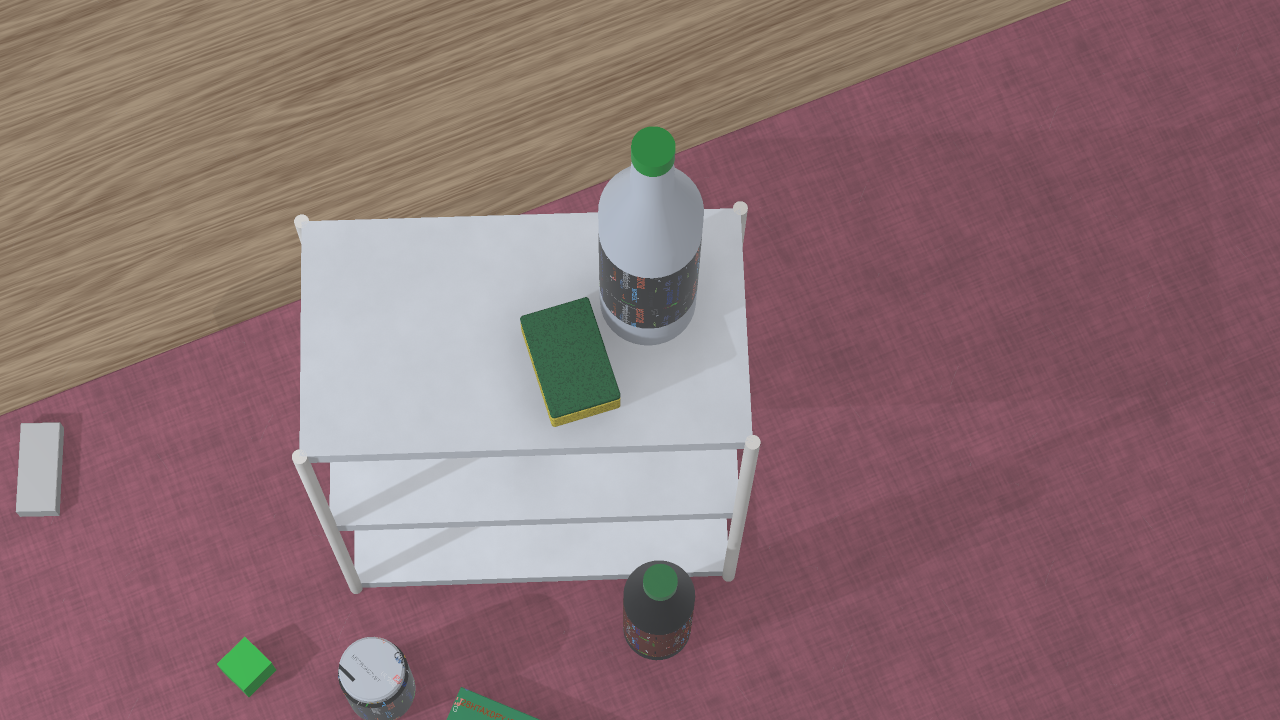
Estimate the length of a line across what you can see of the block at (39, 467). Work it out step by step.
Physical size ≈ 8.9 cm
Edge pixels: (37, 515), (42, 423)
Size in pixels = sqrt((42 - 37)^2 + (515 - 423)^2) = 92 px
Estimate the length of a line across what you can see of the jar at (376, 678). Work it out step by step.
Physical size ≈ 6.7 cm
Edge pixels: (338, 678), (413, 678)
Size in pixels = 413 - 338 = 75 px
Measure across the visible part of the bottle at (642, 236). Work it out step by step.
Physical size ≈ 7.4 cm
Edge pixels: (598, 236), (701, 236)
Size in pixels = 701 - 598 = 103 px
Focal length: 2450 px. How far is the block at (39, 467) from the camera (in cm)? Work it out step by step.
Depth = focal length * physical size / size in pixels = 2450 * 8.9 / 92 = 237.0 cm
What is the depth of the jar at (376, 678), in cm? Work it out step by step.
Depth = focal length * physical size / size in pixels = 2450 * 6.7 / 75 = 218.9 cm
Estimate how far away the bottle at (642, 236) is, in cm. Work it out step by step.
Depth = focal length * physical size / size in pixels = 2450 * 7.4 / 103 = 176.0 cm
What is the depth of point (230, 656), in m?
2.249
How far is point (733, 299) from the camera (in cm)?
193.7
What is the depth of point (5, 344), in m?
3.201
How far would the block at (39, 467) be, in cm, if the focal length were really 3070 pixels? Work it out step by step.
Depth = focal length * physical size / size in pixels = 3070 * 8.9 / 92 = 297.0 cm
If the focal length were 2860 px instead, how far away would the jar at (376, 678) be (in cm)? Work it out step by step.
Depth = focal length * physical size / size in pixels = 2860 * 6.7 / 75 = 255.5 cm
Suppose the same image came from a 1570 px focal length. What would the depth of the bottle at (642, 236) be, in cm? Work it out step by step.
Depth = focal length * physical size / size in pixels = 1570 * 7.4 / 103 = 112.8 cm
